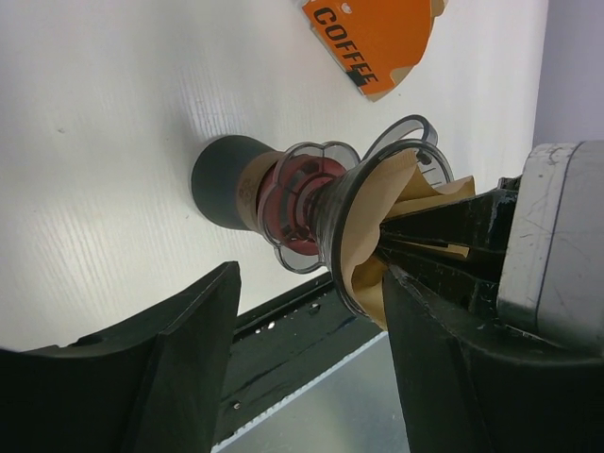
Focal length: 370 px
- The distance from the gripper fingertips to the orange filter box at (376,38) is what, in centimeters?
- about 29.2 centimeters
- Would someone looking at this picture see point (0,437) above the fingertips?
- no
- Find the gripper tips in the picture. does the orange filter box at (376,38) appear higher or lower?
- higher
